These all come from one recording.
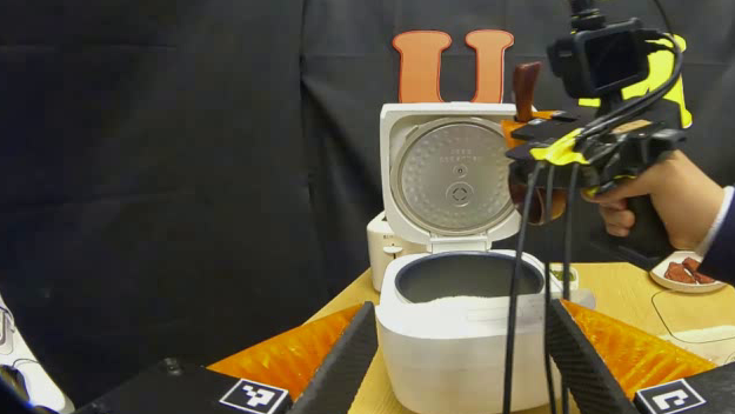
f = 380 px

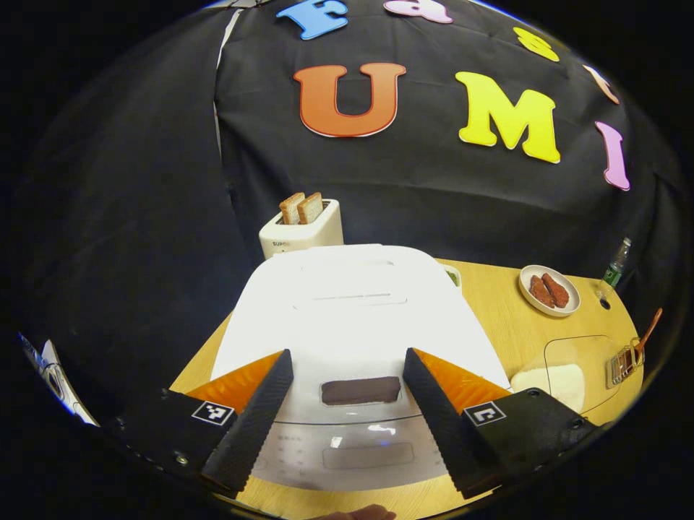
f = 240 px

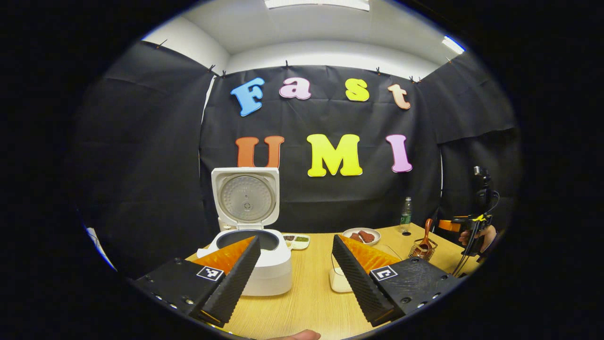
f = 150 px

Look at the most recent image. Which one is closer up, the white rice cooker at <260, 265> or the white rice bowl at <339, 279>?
The white rice cooker.

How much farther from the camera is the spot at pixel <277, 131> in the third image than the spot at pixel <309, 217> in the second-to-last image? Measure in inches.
19.7 inches.

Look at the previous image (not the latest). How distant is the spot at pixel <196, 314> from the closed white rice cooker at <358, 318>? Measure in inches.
28.1 inches.

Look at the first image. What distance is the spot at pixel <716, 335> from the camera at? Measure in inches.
15.0 inches.

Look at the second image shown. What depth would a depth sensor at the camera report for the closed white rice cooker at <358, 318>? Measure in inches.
8.1 inches.

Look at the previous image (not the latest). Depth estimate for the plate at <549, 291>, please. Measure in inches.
16.4 inches.

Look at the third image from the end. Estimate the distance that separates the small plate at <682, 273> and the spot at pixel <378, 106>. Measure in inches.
34.7 inches.

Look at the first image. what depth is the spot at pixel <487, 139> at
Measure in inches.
19.3 inches.

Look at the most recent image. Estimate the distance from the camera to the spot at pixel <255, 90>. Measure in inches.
37.1 inches.

